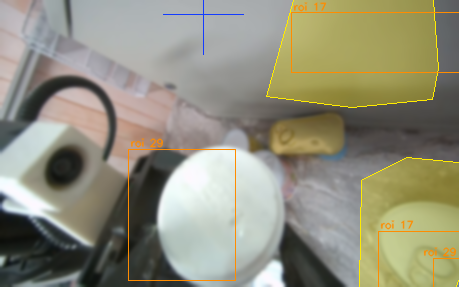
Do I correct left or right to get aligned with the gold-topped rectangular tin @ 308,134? Right.
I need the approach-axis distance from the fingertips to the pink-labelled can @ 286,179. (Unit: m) 0.124 meters.
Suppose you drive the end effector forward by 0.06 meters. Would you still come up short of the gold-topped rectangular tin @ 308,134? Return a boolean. True
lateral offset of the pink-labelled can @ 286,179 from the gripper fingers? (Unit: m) 0.102 meters right.
